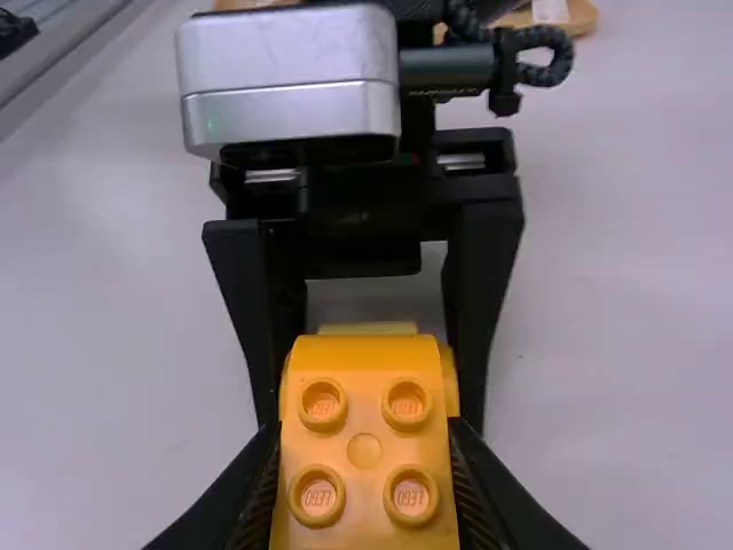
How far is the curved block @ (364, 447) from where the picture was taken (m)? about 0.085 meters
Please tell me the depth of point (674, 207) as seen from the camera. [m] about 0.234 meters
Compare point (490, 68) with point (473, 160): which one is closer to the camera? point (490, 68)
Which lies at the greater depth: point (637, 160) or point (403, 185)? point (637, 160)
